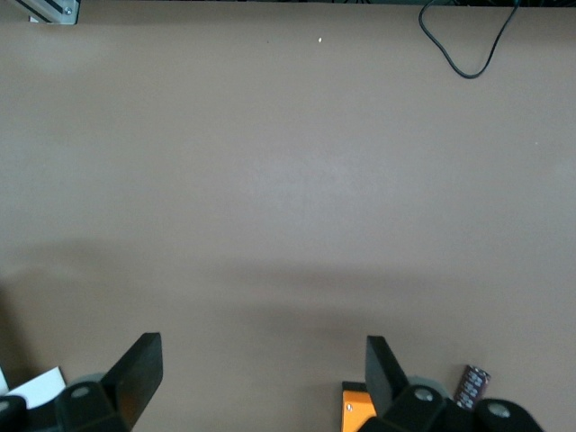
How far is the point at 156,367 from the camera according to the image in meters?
0.14

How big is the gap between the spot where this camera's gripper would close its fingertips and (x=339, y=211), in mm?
377

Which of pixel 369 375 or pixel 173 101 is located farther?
pixel 173 101

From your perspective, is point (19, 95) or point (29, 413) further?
point (19, 95)

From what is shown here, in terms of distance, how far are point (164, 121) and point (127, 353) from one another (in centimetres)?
48.9

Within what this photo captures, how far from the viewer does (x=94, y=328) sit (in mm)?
560

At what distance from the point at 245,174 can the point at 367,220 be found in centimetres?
19.9

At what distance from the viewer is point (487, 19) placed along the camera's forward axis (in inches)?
19.94

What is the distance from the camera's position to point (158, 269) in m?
0.55

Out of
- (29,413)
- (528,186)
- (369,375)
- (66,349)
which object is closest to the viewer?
(29,413)

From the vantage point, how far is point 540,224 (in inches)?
19.61

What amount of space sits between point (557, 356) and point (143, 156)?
2.257ft

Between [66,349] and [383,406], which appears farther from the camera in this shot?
[66,349]

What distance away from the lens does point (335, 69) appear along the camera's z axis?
0.53 meters

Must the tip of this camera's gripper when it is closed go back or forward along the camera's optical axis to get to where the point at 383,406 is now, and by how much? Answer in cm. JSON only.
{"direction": "back", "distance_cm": 4.6}

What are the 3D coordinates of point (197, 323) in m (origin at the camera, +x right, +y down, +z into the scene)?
(-0.145, 0.166, 0.544)

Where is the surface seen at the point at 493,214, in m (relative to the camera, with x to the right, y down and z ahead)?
(0.296, -0.004, 0.504)

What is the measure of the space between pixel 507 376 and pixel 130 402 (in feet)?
1.83

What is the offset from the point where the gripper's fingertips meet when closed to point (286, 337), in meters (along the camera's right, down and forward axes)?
(0.005, 0.124, 0.367)

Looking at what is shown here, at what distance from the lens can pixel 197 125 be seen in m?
0.55

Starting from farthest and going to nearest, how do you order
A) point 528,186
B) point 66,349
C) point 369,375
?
point 66,349 → point 528,186 → point 369,375

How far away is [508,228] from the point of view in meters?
0.50

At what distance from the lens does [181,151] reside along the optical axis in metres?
0.55

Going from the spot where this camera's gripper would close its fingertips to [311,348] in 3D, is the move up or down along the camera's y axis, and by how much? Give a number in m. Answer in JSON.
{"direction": "down", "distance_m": 0.140}

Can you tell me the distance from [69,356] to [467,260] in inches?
25.38

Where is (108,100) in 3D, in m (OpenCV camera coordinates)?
(-0.295, -0.190, 0.560)

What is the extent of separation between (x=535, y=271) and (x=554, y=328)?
0.09 m
